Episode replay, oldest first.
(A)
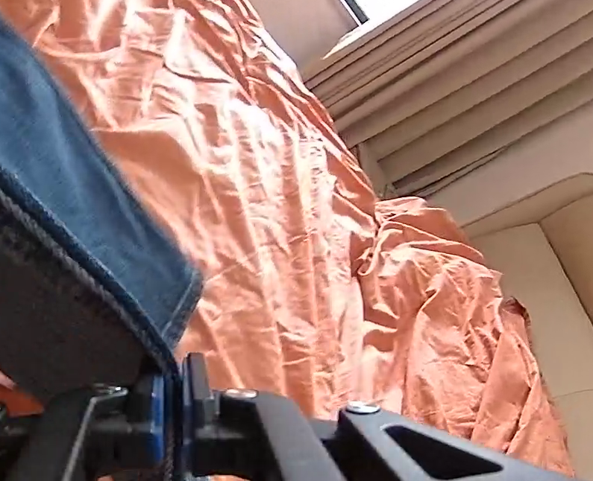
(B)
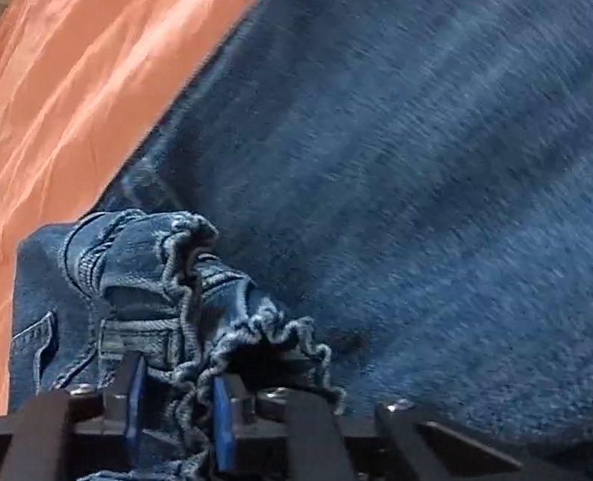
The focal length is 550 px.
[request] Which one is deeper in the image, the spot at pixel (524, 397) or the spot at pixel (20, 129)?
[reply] Looks like the spot at pixel (20, 129).
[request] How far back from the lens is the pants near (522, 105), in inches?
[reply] Its depth is about 5.0 inches.
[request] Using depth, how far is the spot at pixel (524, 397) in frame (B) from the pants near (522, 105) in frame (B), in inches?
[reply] Best guess: 2.7 inches.
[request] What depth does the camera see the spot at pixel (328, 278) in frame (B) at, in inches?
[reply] I'd estimate 6.7 inches.
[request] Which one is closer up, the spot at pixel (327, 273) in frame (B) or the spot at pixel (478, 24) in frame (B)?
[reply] It looks like the spot at pixel (478, 24) in frame (B) is nearer.
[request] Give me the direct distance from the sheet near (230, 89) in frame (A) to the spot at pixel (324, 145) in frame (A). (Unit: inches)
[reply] Somewhere around 14.5 inches.
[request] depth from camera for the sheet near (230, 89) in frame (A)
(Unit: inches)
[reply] Looks like 31.4 inches.
